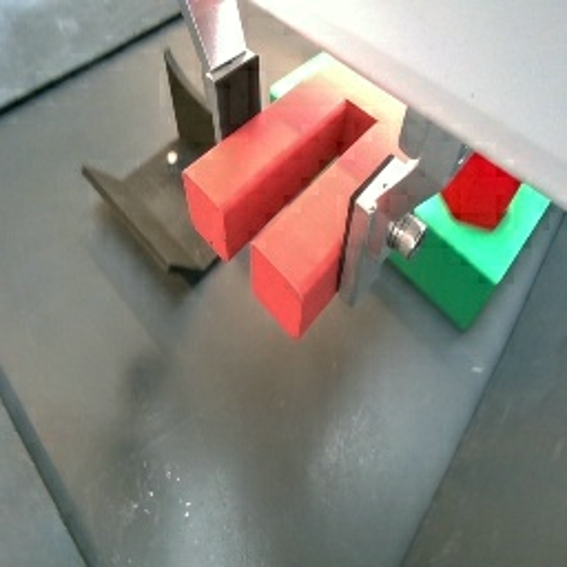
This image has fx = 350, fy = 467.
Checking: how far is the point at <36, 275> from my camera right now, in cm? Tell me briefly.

The point at <36, 275> is at a depth of 28.7 cm.

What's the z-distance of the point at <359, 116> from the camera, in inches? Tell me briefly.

The point at <359, 116> is at a depth of 6.4 in.

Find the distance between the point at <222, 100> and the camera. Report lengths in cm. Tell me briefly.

The depth of the point at <222, 100> is 14.3 cm.

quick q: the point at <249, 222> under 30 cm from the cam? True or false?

true

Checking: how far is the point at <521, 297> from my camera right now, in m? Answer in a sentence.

The estimated depth of the point at <521, 297> from the camera is 0.286 m.

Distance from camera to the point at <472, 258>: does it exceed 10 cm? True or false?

true

